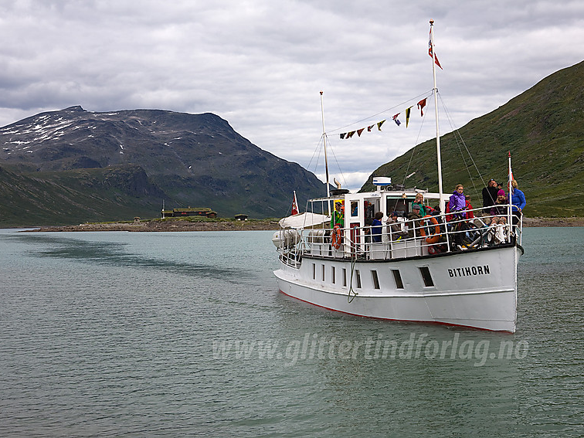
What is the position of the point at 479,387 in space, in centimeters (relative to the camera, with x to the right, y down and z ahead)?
(616, 554, 1760)

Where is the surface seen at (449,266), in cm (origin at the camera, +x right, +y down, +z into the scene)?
(664, 202, 2251)

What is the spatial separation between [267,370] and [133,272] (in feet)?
137

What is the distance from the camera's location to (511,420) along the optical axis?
14.9 metres

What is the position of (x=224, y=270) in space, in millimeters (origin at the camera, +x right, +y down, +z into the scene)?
(-7229, 5551, 57789)

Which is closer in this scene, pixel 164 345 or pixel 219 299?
pixel 164 345

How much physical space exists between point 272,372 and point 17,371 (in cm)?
991

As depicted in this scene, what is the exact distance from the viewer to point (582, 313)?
27.6 meters

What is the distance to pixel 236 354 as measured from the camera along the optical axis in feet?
74.5

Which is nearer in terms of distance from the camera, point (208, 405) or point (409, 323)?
point (208, 405)

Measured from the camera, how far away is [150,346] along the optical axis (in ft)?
80.3

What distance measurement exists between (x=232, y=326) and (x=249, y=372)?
28.3 ft

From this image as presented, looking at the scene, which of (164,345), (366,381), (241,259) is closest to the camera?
(366,381)

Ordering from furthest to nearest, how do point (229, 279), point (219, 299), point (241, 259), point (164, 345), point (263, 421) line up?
point (241, 259) → point (229, 279) → point (219, 299) → point (164, 345) → point (263, 421)

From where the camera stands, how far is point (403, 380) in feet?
60.8

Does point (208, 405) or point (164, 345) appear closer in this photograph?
point (208, 405)

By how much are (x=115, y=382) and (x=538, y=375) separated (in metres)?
14.8

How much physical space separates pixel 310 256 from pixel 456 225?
1115cm

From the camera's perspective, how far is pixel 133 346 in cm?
2453

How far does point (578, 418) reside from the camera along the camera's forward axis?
14.7 metres

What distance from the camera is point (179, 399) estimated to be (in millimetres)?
17329

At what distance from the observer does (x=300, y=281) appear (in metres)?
35.2

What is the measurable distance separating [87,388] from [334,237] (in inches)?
595
